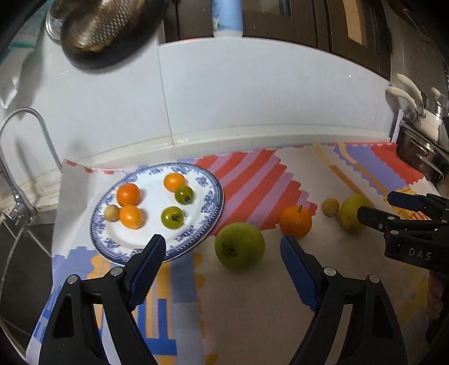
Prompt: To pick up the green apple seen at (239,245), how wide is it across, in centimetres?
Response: 4.9 centimetres

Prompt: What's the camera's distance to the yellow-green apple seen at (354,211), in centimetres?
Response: 16.8 centimetres

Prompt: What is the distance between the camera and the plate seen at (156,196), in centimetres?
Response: 26.8 centimetres

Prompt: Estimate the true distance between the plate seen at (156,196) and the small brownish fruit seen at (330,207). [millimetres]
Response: 266 millimetres

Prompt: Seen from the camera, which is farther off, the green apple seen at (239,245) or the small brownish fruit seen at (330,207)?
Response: The small brownish fruit

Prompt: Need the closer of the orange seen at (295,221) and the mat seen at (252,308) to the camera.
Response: The mat

